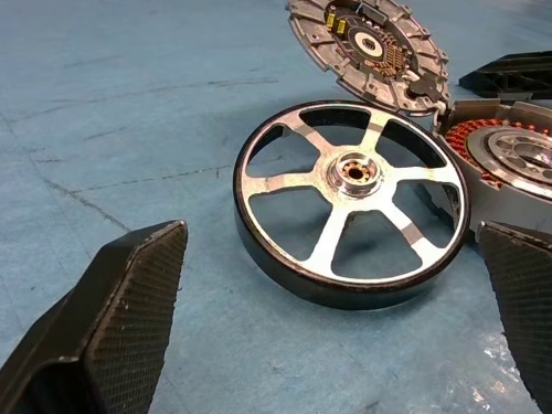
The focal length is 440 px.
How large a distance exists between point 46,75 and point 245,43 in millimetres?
145

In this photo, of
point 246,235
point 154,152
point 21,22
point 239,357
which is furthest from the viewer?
point 21,22

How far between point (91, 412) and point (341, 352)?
0.08 meters

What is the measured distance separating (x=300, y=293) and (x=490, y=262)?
0.06 m

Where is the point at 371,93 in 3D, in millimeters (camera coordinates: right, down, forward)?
(39, -46, 174)

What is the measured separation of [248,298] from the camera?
13.8 cm

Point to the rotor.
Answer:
[352,199]

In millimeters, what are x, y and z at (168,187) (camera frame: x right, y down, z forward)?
(-44, -8, 179)

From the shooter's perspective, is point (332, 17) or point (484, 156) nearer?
point (484, 156)

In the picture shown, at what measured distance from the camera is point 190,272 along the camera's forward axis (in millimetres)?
144

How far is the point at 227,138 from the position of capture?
8.48 inches

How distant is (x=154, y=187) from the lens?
6.99 inches

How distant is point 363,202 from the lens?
144mm

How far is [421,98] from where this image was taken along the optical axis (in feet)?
0.62

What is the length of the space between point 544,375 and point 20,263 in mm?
142

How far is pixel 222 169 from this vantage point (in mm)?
193

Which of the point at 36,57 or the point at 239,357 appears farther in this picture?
the point at 36,57

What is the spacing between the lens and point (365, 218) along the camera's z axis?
178 millimetres
